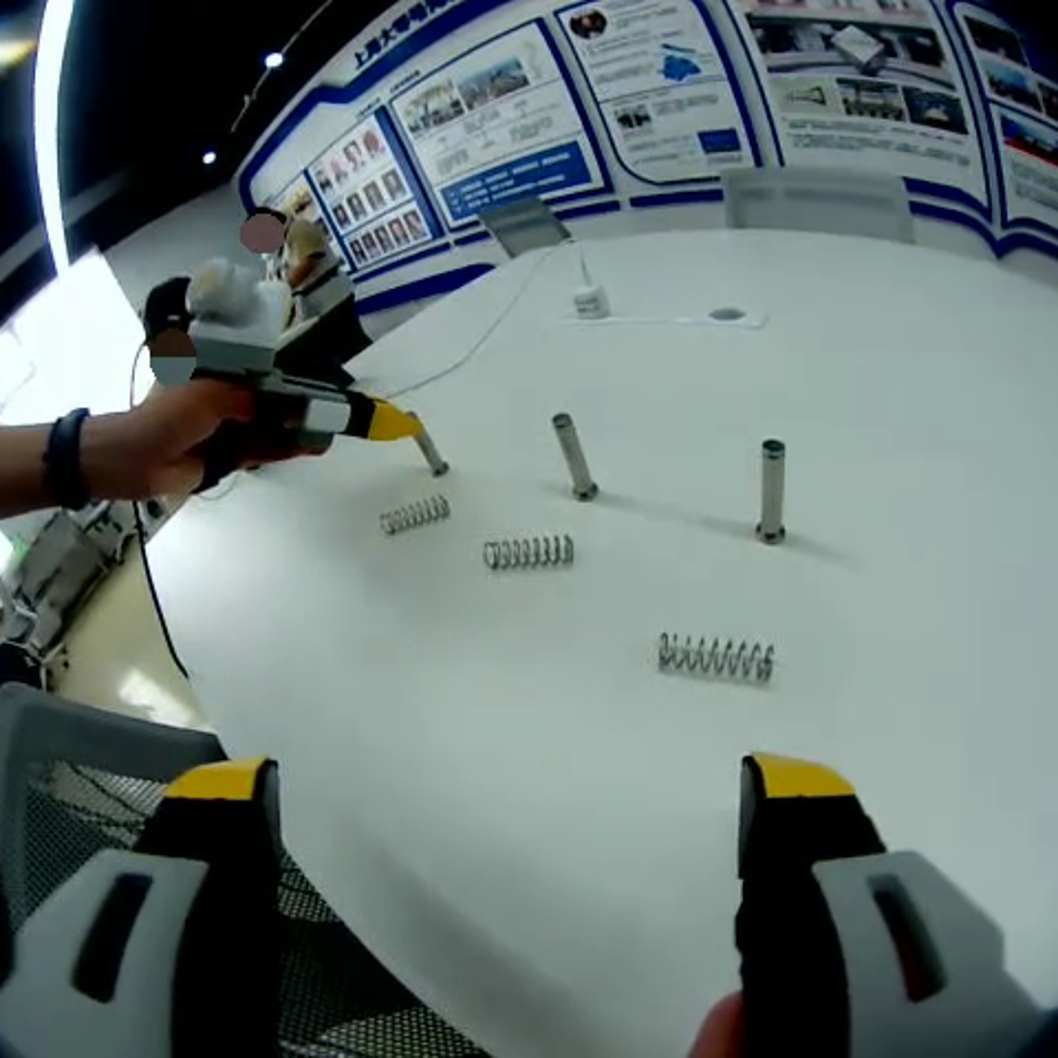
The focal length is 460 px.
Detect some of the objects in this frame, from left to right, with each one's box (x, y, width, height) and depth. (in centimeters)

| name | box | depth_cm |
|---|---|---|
| information poster | [267, 174, 79, 86] | 277.1 |
| information poster | [309, 115, 130, 154] | 250.3 |
| metal spring | [379, 496, 71, 40] | 33.0 |
| gray mesh chair | [478, 196, 93, 62] | 172.7 |
| metal spring | [483, 533, 92, 38] | 26.4 |
| metal pin | [553, 412, 44, 88] | 28.7 |
| white power adapter | [573, 245, 38, 75] | 49.3 |
| metal spring | [657, 633, 119, 50] | 17.6 |
| metal pin | [756, 439, 29, 105] | 21.4 |

